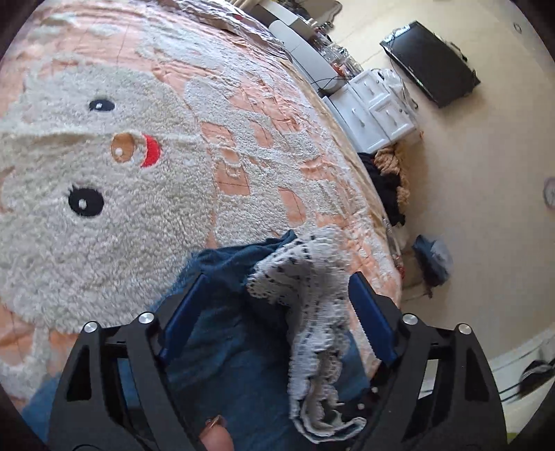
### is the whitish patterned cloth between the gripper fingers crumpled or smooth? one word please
crumpled

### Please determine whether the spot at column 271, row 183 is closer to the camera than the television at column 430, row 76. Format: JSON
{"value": true}

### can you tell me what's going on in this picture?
a black two-fingered gripper is over a bed with dark blue fabric and a crumpled whitish patterned cloth on it, with white drawers and other household stuff in the background.

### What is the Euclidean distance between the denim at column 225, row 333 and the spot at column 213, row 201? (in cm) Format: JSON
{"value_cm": 12}

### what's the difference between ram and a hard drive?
ram holds data temporarily while the computer is using it, while a hard drive keeps files even when the power is off.

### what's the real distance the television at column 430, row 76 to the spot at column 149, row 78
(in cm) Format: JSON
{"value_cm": 180}

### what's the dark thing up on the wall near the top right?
a flat screen tv

